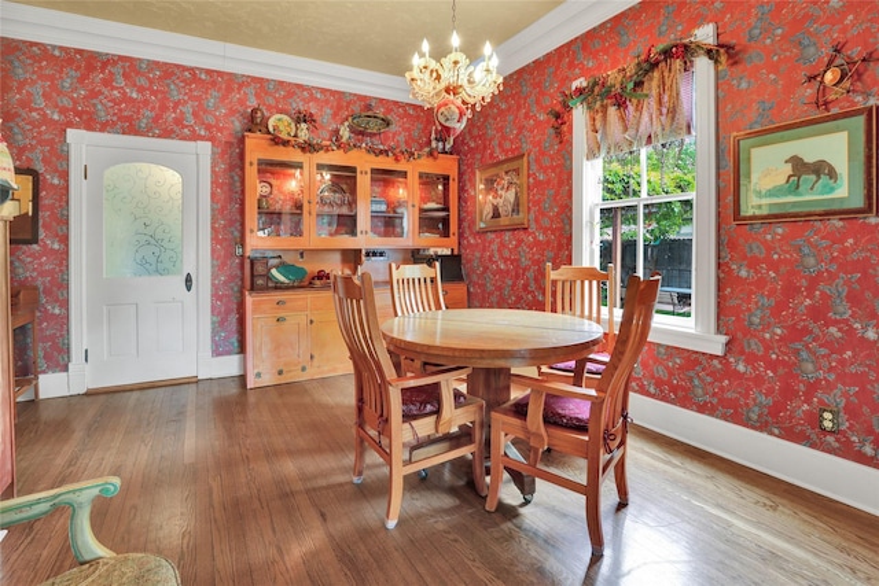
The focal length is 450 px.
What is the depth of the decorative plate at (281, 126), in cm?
427.0
